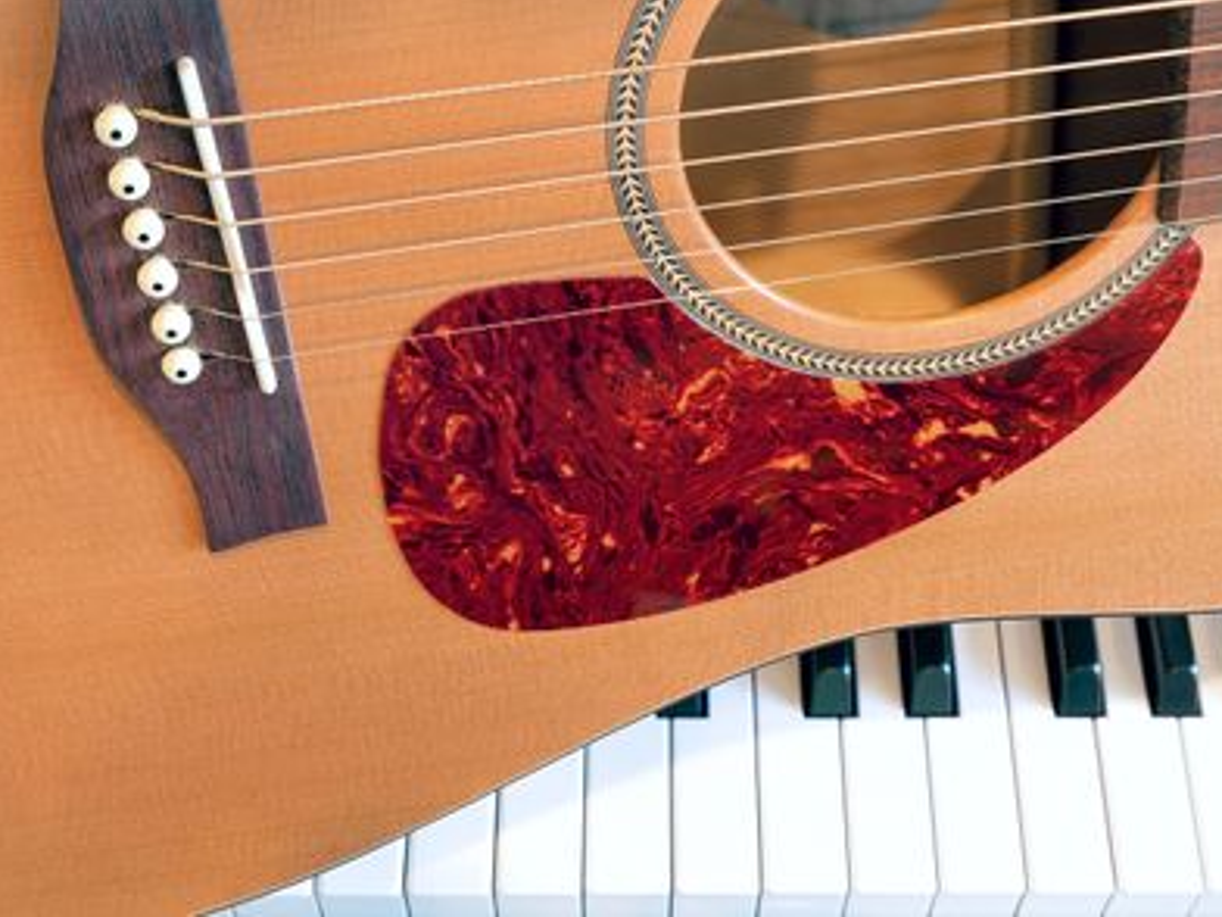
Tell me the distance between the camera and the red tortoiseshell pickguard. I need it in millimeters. 617
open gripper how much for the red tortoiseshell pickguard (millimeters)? 68
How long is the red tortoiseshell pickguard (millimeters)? 169
